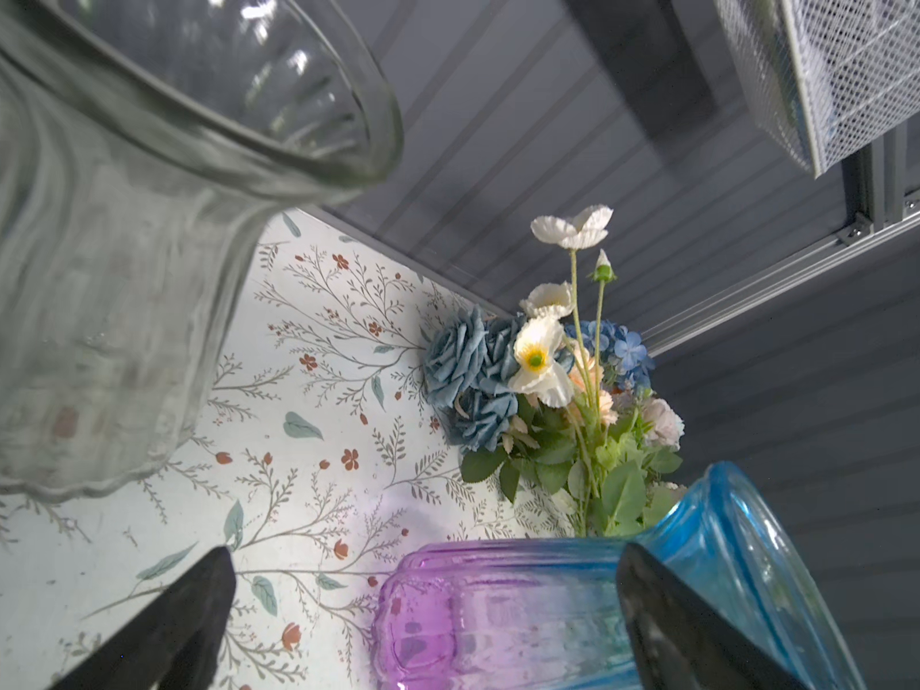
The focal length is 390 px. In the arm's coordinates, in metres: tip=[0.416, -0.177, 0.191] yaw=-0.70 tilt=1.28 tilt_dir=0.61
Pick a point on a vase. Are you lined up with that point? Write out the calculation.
Vase: at (187, 116)
Where the gripper would land if lowered straight down: (195, 643)
Offset right in the image ≈ -0.079 m
Offset up in the image ≈ 0.042 m
Image right, in the arm's axes = (cos(yaw), sin(yaw)) = (cos(-0.70), sin(-0.70)) = (0.765, -0.644)
Image up, in the arm's axes = (-sin(yaw), cos(yaw)) = (0.644, 0.765)
Move = offset right × image right + offset up × image up = -0.079 × (0.765, -0.644) + 0.042 × (0.644, 0.765) = (-0.033, 0.083) m
Target = tip + move = (0.416, -0.177) + (-0.033, 0.083) = (0.383, -0.094) m
Distance to move = √((-0.033)² + 0.083²) = 0.089 m
Lined up (within 0.02 m)? 0.089 ≥ 0.02, so no
